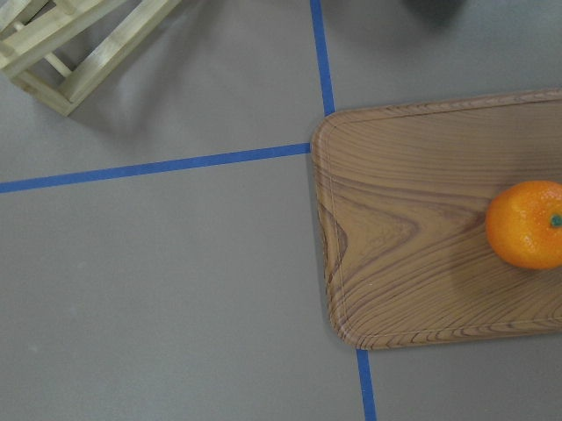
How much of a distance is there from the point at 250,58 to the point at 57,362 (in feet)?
1.137

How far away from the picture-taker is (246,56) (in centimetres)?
40.4

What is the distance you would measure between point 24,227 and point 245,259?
220 millimetres

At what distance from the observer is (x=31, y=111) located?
410mm

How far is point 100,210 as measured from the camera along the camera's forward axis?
0.397 metres

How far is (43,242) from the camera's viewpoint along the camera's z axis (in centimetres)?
39.7

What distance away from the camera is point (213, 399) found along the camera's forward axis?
0.373m

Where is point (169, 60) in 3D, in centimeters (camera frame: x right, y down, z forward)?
(-11.2, -15.2, 40.7)

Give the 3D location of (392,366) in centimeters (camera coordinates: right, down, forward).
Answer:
(10.0, 13.8, 36.8)

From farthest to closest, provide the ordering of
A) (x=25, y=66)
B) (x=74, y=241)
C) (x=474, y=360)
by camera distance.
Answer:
(x=74, y=241) > (x=474, y=360) > (x=25, y=66)

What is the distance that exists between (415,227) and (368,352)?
12.1cm

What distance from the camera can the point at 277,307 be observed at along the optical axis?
1.242ft

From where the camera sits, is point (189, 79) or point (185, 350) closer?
point (185, 350)

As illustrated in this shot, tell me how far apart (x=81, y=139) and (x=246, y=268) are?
20.9 centimetres

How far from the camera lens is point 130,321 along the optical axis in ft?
1.263

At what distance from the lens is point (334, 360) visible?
0.371 meters

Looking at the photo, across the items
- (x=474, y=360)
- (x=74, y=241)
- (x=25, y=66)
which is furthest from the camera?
(x=74, y=241)

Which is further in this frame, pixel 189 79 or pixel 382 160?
pixel 189 79

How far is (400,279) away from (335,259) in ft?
0.200

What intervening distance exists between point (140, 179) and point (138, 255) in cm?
7.4

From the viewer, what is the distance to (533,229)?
0.314m

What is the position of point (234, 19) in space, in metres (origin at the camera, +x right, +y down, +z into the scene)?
(-0.046, -0.193, 0.408)
